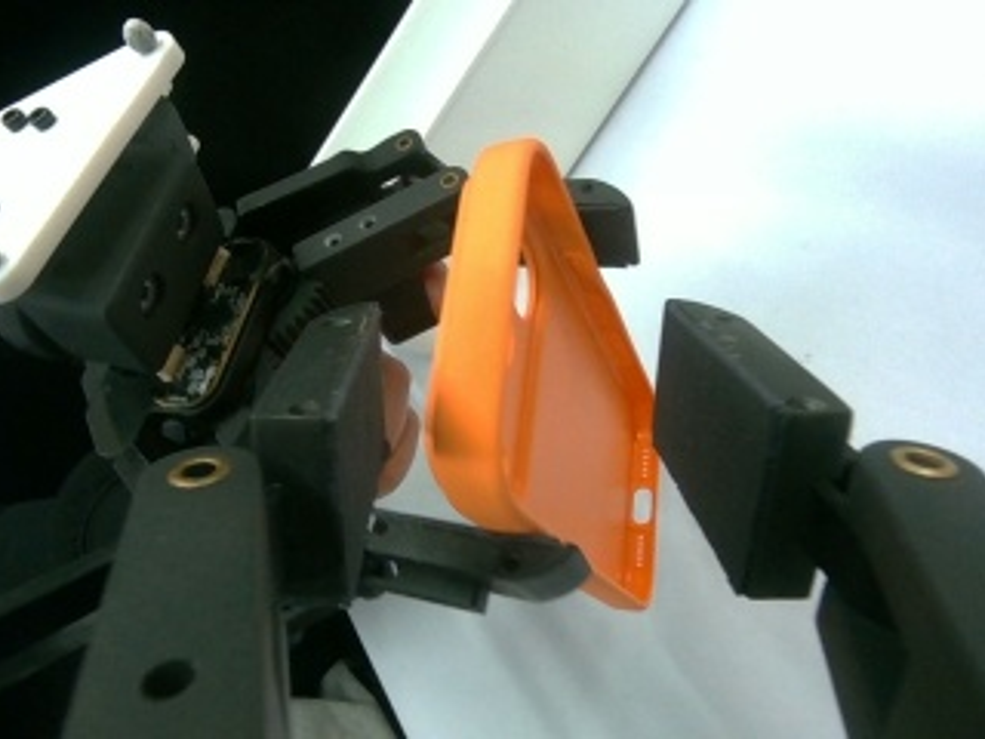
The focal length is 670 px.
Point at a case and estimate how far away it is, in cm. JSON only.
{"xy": [546, 383], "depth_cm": 16.1}
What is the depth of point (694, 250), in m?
0.31
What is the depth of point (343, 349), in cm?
9.1
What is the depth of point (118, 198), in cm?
14.0
